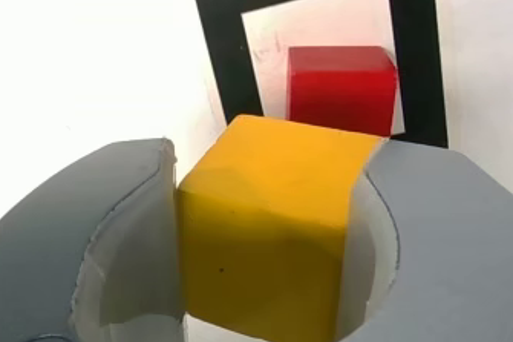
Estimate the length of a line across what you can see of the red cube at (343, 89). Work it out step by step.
True span ≈ 4.0 cm
Endpoints: (288, 87), (395, 91)
Apparent span = √((395 - 288)² + (91 - 87)²) = 107 px
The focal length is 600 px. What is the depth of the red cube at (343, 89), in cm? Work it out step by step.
Depth = focal length · true span / apparent span = 600 · 4.0 / 107 = 22.4 cm
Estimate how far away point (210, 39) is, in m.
0.269
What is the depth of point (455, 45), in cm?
25.5
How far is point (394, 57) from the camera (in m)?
0.261
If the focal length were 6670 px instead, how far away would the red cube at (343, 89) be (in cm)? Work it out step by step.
Depth = focal length · true span / apparent span = 6670 · 4.0 / 107 = 249.3 cm
